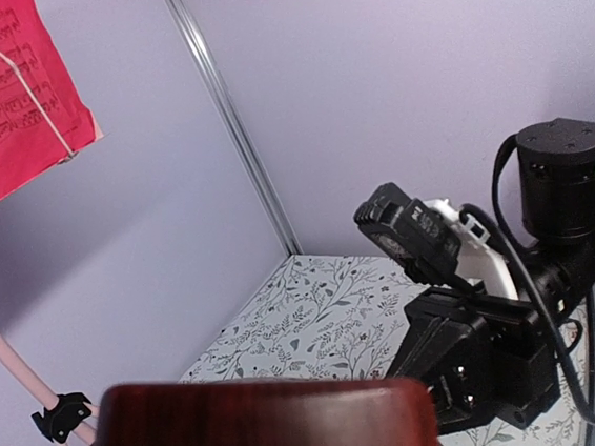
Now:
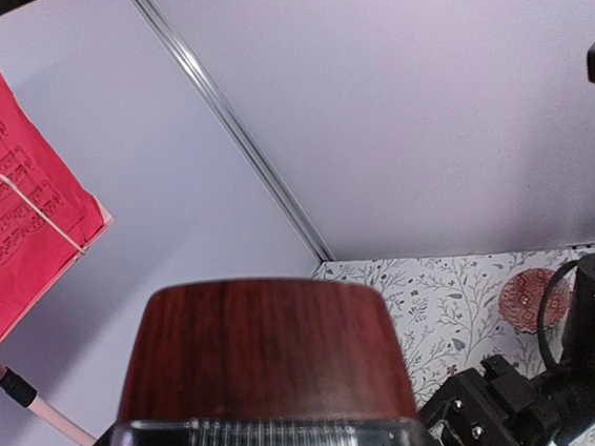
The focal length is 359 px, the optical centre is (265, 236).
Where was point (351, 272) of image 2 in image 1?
[320, 266]
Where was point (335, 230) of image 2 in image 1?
[309, 223]
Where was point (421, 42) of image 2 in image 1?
[423, 43]
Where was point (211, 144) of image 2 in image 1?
[200, 117]
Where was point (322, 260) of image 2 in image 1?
[290, 253]
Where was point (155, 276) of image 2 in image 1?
[123, 235]
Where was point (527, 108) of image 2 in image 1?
[515, 119]
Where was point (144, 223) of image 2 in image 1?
[121, 180]
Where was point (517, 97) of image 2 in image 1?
[508, 107]
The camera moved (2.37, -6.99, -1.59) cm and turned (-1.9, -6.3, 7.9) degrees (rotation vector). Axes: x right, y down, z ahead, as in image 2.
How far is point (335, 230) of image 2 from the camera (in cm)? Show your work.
Same point in image 1: (309, 223)
Lens distortion: small
Without the rotation = (309, 223) rotated by (1.9, 6.3, -7.9) degrees = (347, 202)
Parallax in y = 202 - 230 = -28 px
Pixels from centre = 202 - 236 = -34 px
Depth = (focal length · move down - pixels from centre · move ahead) / parallax = (359 · (-6.99) - (-34) · (-1.59)) / (-28) = (-2509.41 - 54.06) / (-28) = -2563.47 / (-28) = 91.6 cm
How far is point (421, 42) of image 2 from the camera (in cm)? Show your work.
Same point in image 1: (423, 43)
Lens distortion: too large to triangulate
Depth ≈ 48.4 cm
